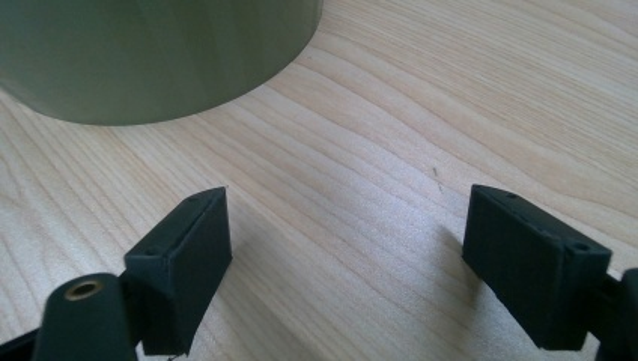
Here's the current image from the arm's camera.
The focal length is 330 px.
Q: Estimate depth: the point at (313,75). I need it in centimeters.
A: Roughly 14.3 centimeters from the viewpoint.
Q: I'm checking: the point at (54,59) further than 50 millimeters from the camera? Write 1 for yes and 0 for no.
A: 1
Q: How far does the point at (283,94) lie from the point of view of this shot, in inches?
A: 5.4 inches.
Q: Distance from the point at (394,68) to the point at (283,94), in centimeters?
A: 5.1 centimeters or so.
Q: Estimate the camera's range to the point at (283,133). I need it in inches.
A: It's roughly 5.0 inches from the lens.
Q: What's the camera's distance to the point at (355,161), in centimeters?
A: Approximately 12.1 centimeters.
